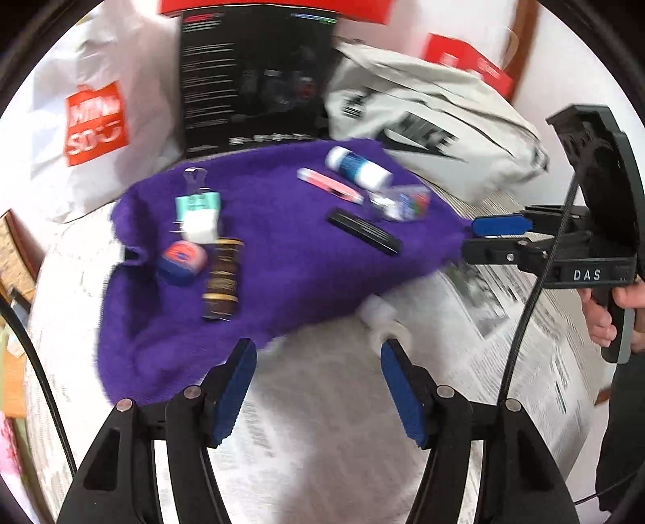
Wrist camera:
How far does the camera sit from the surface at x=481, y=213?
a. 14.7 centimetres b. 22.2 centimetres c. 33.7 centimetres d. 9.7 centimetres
c
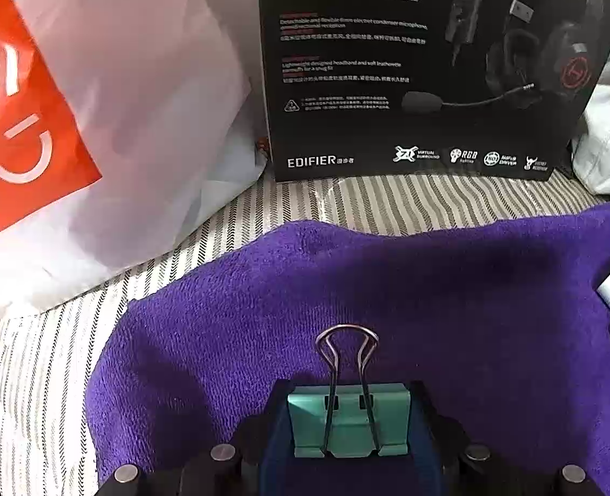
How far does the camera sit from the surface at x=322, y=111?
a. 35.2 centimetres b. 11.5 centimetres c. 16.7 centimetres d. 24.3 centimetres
c
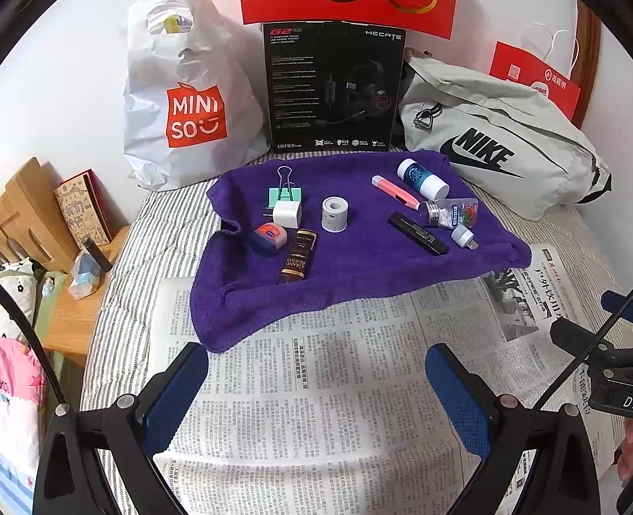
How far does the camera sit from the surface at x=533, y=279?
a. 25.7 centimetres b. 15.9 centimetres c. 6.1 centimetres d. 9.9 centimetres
a
